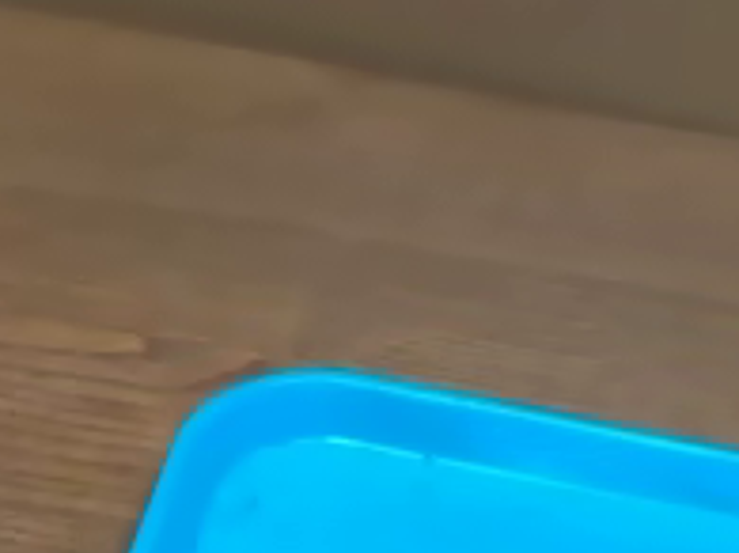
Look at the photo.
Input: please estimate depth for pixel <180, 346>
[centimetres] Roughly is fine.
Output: about 40 centimetres
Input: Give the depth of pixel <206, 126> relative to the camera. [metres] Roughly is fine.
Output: about 0.53 metres
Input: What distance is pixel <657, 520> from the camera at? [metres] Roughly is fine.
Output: about 0.36 metres
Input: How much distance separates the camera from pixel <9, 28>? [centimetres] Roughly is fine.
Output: about 58 centimetres
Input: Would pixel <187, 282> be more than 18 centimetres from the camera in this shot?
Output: yes
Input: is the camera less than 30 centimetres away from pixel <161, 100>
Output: no
